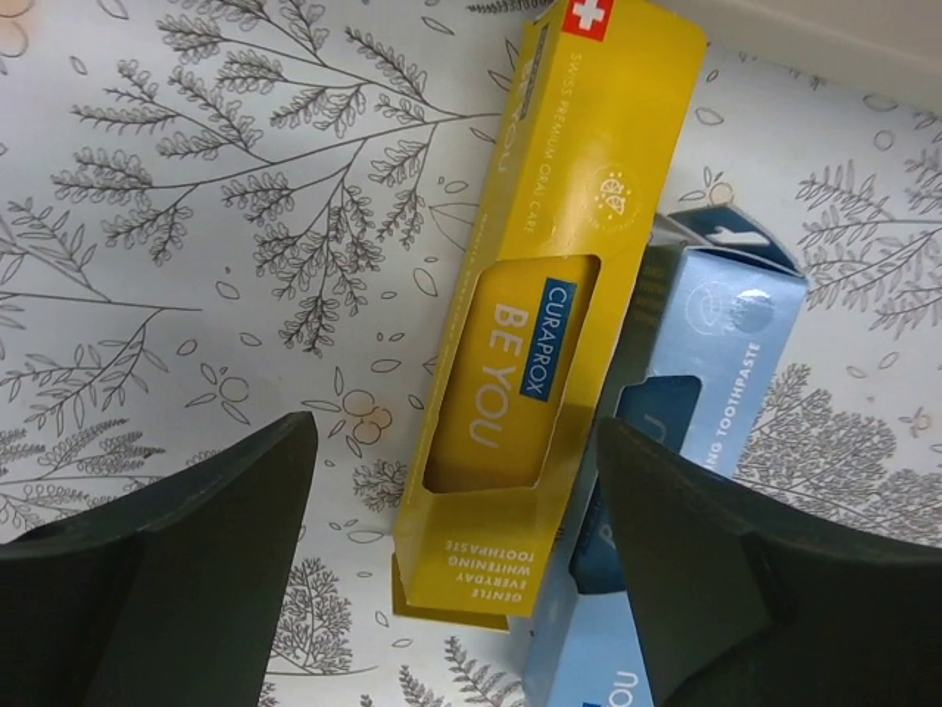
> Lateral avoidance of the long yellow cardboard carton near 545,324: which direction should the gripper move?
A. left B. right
A. left
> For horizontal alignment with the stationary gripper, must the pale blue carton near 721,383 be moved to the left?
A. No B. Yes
B. Yes
